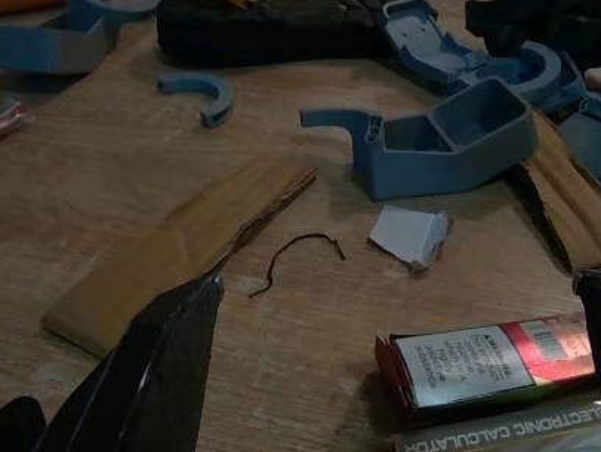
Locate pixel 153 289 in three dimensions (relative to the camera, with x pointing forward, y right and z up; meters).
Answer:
(0.269, -0.063, -0.027)

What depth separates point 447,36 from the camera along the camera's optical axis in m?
0.455

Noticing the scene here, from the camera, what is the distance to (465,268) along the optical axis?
11.38 inches

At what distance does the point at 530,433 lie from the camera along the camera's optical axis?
0.195m

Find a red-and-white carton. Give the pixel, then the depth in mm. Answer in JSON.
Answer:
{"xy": [496, 362], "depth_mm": 208}

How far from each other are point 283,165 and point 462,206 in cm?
10.3

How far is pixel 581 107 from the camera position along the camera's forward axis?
369 mm

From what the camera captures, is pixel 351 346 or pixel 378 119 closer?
pixel 351 346

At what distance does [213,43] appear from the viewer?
0.446 m

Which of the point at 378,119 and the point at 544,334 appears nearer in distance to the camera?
the point at 544,334

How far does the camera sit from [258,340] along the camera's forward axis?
0.839ft

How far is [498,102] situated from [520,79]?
84 mm

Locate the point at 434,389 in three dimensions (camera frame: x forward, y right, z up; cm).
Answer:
(20.0, 4.5, -5.4)

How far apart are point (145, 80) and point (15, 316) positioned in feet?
0.746

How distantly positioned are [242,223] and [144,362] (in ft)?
0.743

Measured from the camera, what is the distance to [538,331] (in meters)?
0.219

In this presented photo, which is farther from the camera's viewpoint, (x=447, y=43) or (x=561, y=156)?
(x=447, y=43)

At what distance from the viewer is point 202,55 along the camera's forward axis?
1.477 feet
